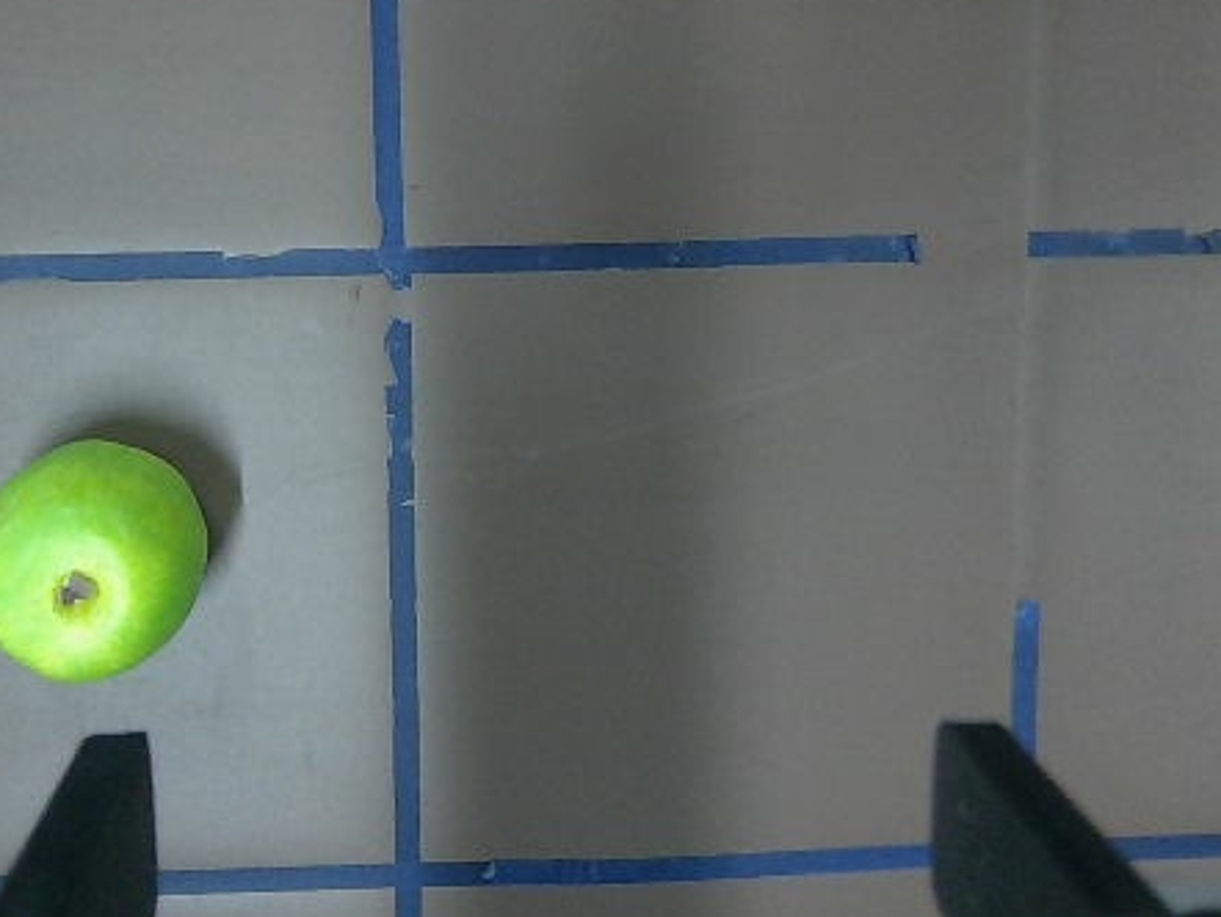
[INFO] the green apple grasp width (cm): 8
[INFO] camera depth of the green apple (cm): 42
